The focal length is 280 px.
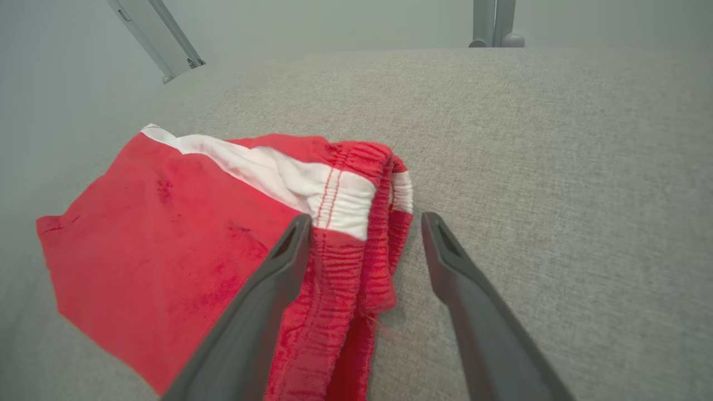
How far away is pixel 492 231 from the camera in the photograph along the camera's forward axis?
13.6cm

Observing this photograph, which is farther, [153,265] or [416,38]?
[416,38]

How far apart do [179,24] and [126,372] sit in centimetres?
112.8

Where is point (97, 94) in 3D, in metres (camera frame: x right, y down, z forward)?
(-0.781, -0.318, 0.796)

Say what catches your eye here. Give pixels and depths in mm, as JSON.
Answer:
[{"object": "garment", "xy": [167, 234], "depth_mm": 187}]

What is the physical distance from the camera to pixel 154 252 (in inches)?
7.16

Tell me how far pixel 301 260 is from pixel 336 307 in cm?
2.8

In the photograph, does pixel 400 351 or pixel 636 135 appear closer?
pixel 400 351

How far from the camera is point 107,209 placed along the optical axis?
22.5 cm

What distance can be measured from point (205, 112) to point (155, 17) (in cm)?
90.5

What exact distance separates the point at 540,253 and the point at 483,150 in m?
0.07

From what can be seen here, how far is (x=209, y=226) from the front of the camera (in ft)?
0.58

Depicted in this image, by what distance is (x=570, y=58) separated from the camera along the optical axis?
0.707 ft

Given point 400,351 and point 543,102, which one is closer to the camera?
point 400,351

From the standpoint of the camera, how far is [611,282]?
0.358 ft

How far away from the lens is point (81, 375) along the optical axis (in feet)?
0.54

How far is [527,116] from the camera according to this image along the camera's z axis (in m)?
0.18

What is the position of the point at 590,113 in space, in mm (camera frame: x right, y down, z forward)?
(147, -54, 167)
